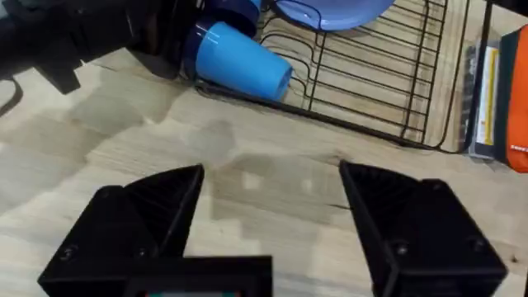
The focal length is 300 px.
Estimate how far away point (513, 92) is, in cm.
43.7
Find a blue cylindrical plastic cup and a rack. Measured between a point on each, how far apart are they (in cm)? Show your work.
Blue cylindrical plastic cup: pixel (224, 58), depth: about 35.4 cm
Rack: pixel (365, 89), depth: about 48.0 cm
Offset in the image plane: about 20.7 cm
Depth offset = 48.0 - 35.4 = 12.6 cm
Straight-line distance = sqrt(offset in the image plane^2 + depth offset^2) = sqrt(20.7^2 + 12.6^2) = 24.2 cm
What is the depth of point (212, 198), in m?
0.43
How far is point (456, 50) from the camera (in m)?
0.51
